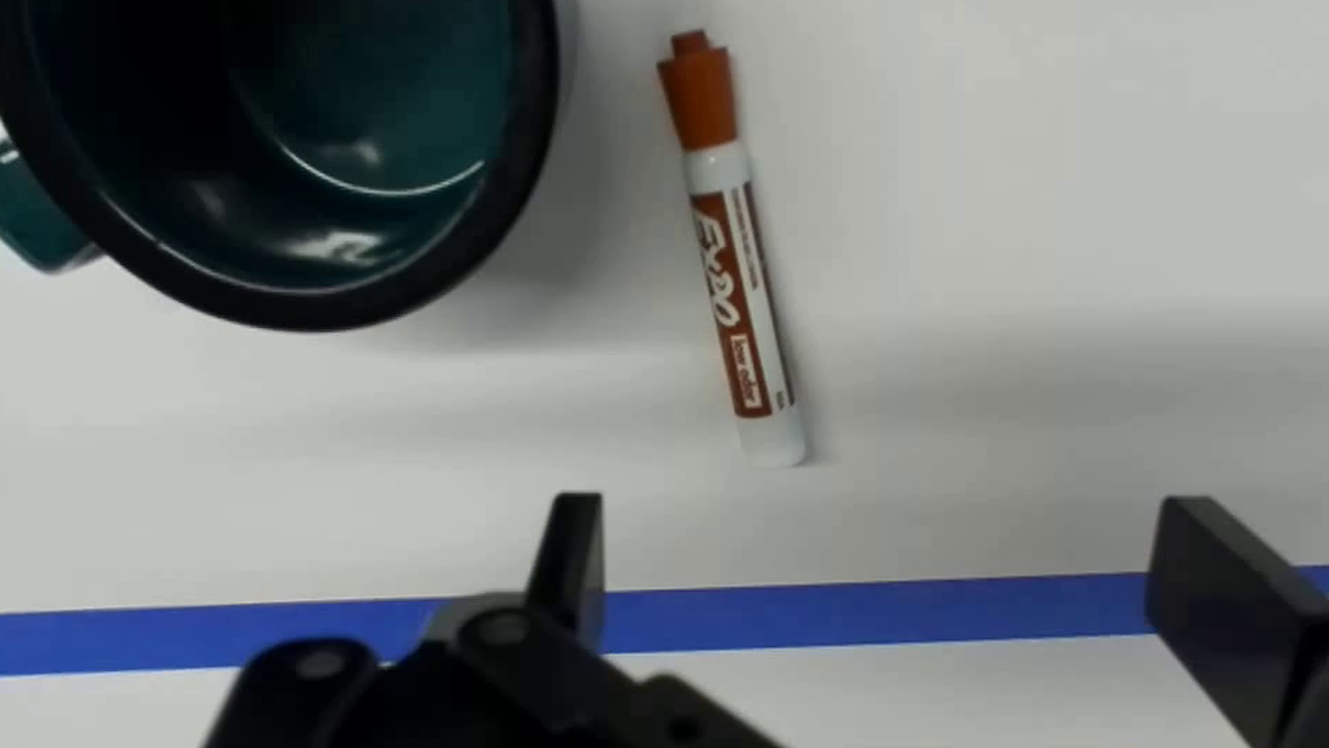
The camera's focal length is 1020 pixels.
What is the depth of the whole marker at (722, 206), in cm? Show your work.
True size ≈ 12.3 cm
Edges: (687, 32), (776, 465)
Size in pixels = √((776 − 687)² + (465 − 32)²) = 442 px
Depth = focal length × true size / size in pixels = 1020 × 12.3 / 442 = 28.4 cm
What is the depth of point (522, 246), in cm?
28.7
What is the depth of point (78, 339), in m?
0.294
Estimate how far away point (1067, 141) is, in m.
0.279
